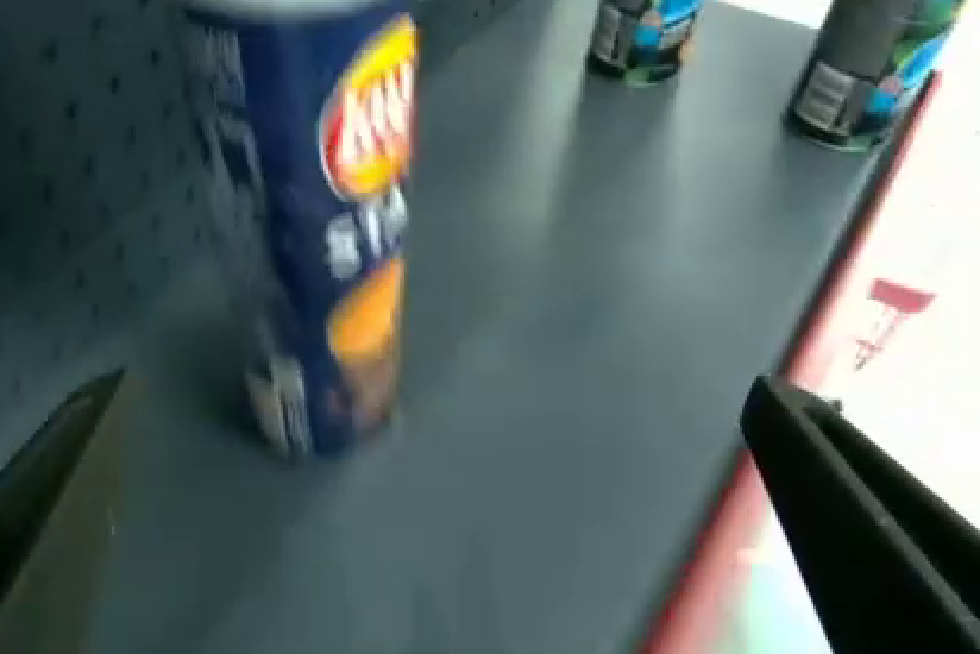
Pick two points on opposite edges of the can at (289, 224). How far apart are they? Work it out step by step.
Actual span ≈ 6.3 cm
Endpoints: (215, 224), (405, 224)
Span in pixels = 405 - 215 = 190 px
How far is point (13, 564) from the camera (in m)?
0.085
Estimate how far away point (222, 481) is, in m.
0.341
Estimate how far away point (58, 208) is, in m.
0.339
